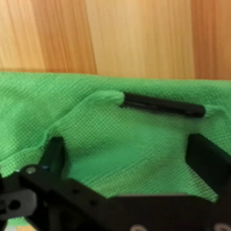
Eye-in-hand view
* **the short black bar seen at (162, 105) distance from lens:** 15.3 cm.
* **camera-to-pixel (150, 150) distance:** 16.1 cm.
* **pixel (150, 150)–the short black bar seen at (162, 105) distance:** 3.2 cm.
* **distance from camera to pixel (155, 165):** 16.4 cm.
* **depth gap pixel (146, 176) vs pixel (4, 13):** 2.3 cm.
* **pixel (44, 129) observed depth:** 15.2 cm.
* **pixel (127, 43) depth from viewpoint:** 15.7 cm.
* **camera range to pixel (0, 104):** 14.6 cm.
